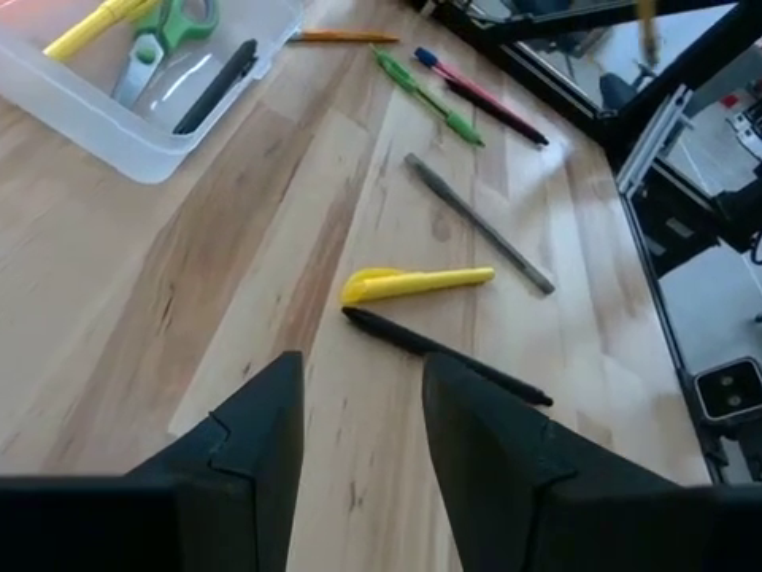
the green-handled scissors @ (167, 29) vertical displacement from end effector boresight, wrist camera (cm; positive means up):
10
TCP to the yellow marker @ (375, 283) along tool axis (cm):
17
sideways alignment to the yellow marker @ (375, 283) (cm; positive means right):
2
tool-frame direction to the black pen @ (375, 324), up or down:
down
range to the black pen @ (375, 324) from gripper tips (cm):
16
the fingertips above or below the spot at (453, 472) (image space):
above
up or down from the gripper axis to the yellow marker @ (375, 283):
down
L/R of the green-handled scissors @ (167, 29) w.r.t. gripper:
left
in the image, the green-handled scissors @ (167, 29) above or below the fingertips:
above
